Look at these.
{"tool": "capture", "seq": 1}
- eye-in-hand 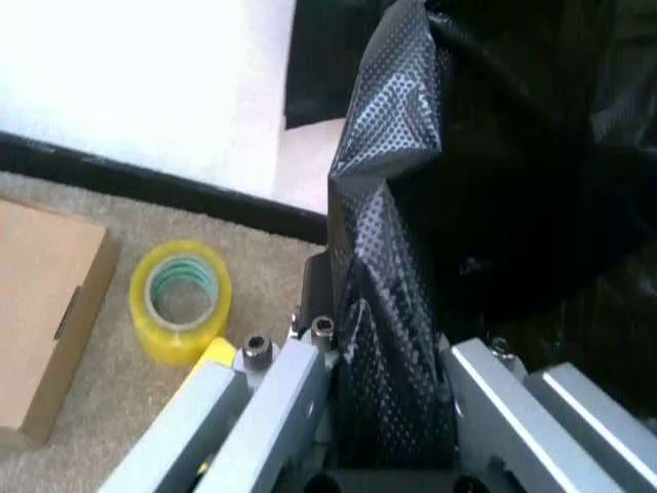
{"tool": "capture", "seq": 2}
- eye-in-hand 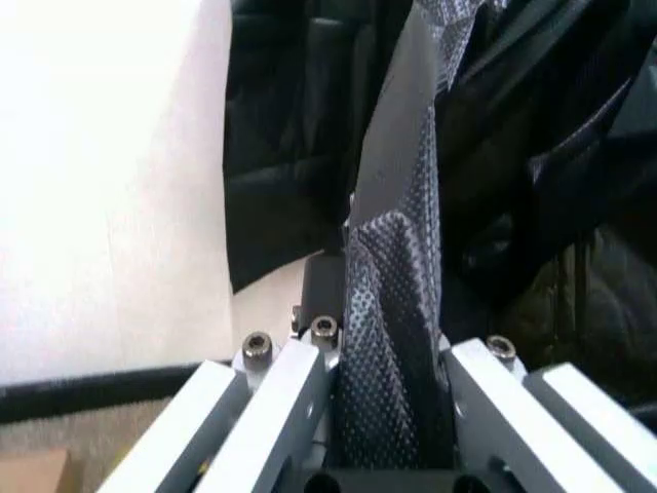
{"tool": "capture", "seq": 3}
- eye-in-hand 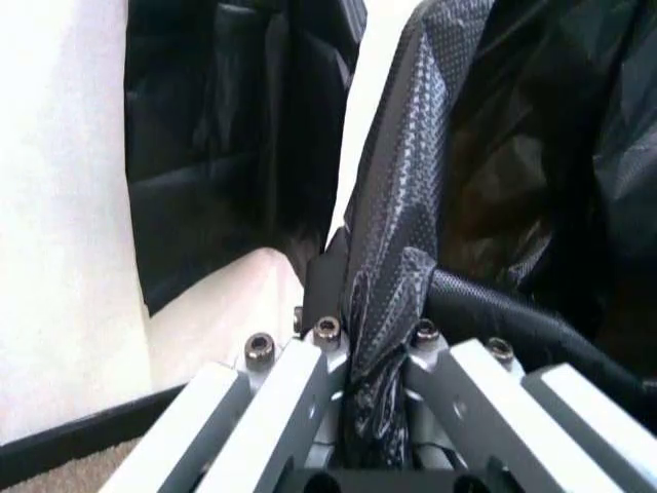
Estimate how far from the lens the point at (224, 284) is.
About 49.5 centimeters.
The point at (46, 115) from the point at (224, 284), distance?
Straight line: 25.7 centimeters.
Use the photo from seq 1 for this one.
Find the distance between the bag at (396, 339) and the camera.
About 8.6 centimeters.
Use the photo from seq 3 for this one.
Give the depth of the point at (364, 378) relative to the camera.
Close to 9.1 centimeters.
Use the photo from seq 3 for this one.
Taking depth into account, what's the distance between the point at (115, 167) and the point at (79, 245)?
Roughly 7.9 centimeters in a straight line.
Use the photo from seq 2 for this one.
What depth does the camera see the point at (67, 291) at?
42.0 centimeters from the camera.
